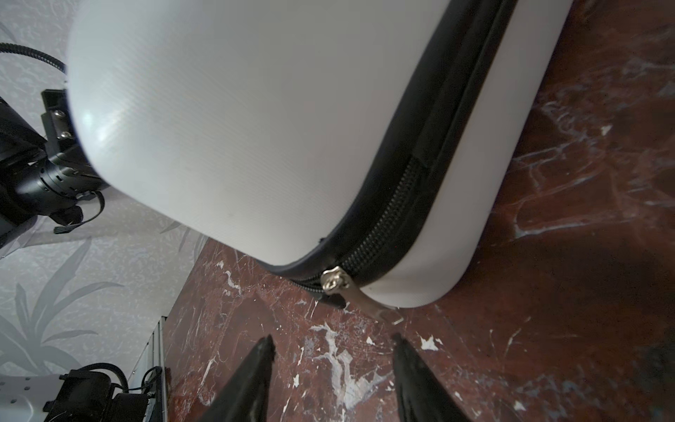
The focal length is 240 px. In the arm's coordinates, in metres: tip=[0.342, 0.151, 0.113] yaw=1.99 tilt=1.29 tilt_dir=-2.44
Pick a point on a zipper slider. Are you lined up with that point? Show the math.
Zipper slider: at (338, 283)
Going straight down, the gripper lands at: (440, 378)
Offset right in the picture ≈ 0.012 m (as if seen from straight overhead; perspective puts the point's pixel left of the landing spot)
Offset up in the picture ≈ 0.021 m
Picture right, in the arm's axes = (cos(yaw), sin(yaw)) = (cos(1.99), sin(1.99)) = (-0.407, 0.913)
Picture up, in the arm's axes = (-sin(yaw), cos(yaw)) = (-0.913, -0.407)
Move = offset right * picture right + offset up * picture up = 0.012 * (-0.407, 0.913) + 0.021 * (-0.913, -0.407) = (-0.024, 0.002) m
New position = tip + move = (0.342, 0.151) + (-0.024, 0.002) = (0.318, 0.153) m
Distance to move = sqrt((-0.024)^2 + 0.002^2) = 0.024 m
Lined up (within 0.02 m)? 0.024 >= 0.02, so no
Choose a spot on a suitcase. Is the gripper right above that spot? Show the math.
Suitcase: at (317, 128)
Going straight down, the gripper lands at: (440, 378)
Offset right in the picture ≈ 0.043 m (as if seen from straight overhead; perspective puts the point's pixel left of the landing spot)
Offset up in the picture ≈ 0.044 m
Picture right, in the arm's axes = (cos(yaw), sin(yaw)) = (cos(1.99), sin(1.99)) = (-0.407, 0.913)
Picture up, in the arm's axes = (-sin(yaw), cos(yaw)) = (-0.913, -0.407)
Move = offset right * picture right + offset up * picture up = 0.043 * (-0.407, 0.913) + 0.044 * (-0.913, -0.407) = (-0.058, 0.021) m
New position = tip + move = (0.342, 0.151) + (-0.058, 0.021) = (0.284, 0.172) m
Distance to move = sqrt((-0.058)^2 + 0.021^2) = 0.062 m
Lined up (within 0.02 m)? 0.062 >= 0.02, so no
